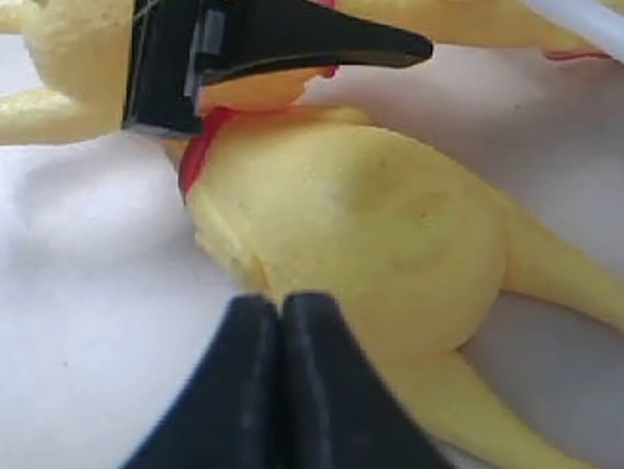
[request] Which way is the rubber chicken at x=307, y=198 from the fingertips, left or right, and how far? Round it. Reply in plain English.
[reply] Relative to the jaws, the side-to-side position of the rubber chicken at x=307, y=198 is 1 centimetre right.
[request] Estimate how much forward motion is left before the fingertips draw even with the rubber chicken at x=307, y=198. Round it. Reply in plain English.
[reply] The forward distance from the fingertips along the gripper's pointing direction to the rubber chicken at x=307, y=198 is 19 centimetres.
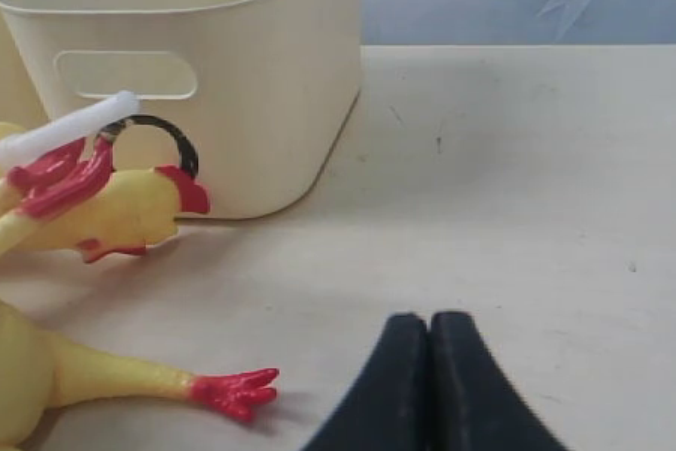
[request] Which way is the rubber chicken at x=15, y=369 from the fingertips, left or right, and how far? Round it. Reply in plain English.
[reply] Relative to the jaws, the side-to-side position of the rubber chicken at x=15, y=369 is 17 centimetres left.
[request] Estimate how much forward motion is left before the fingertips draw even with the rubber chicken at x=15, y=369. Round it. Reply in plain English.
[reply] The forward distance from the fingertips along the gripper's pointing direction to the rubber chicken at x=15, y=369 is 16 centimetres.
